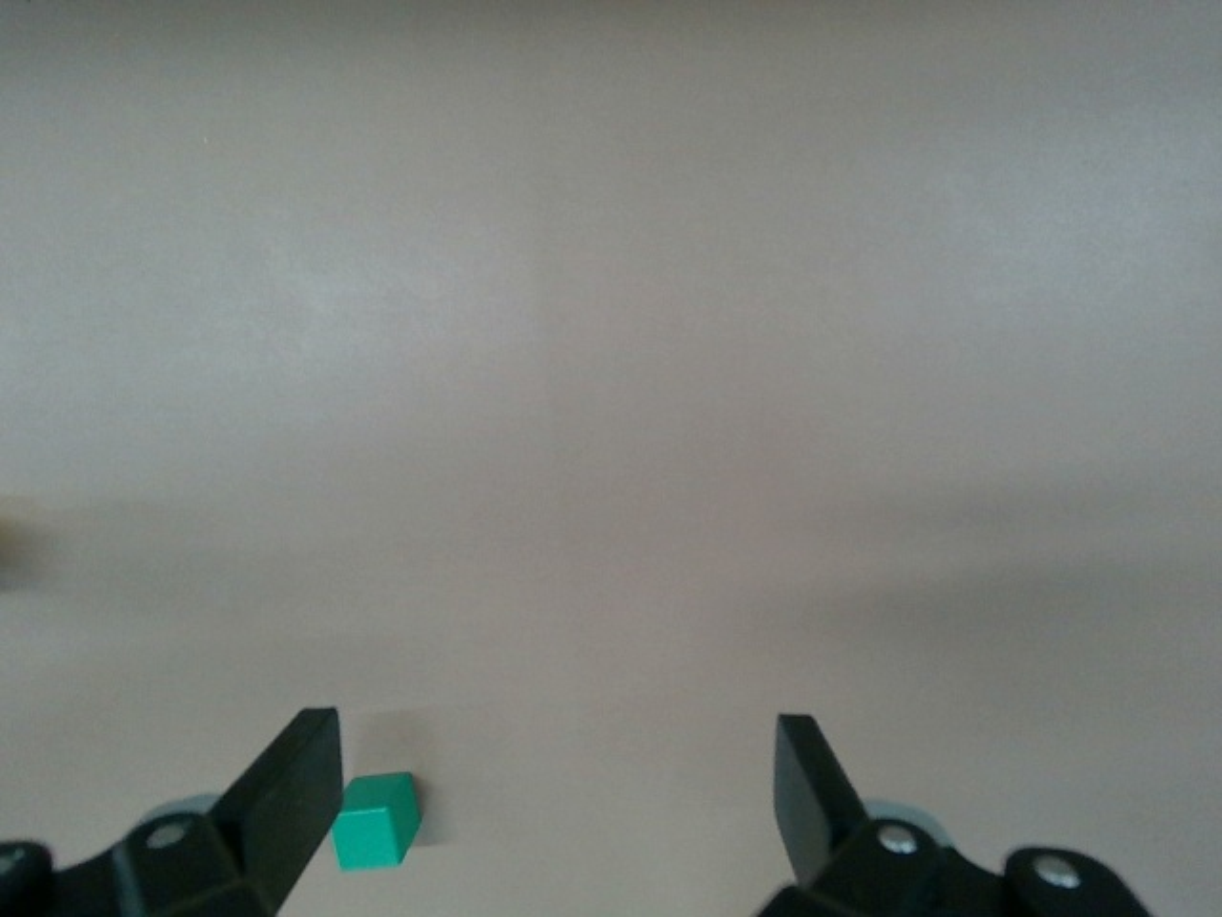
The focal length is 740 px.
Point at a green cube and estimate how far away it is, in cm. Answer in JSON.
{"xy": [375, 826], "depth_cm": 55.0}
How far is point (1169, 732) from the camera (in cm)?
56.0
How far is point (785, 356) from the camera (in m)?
0.535
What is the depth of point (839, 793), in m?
0.117
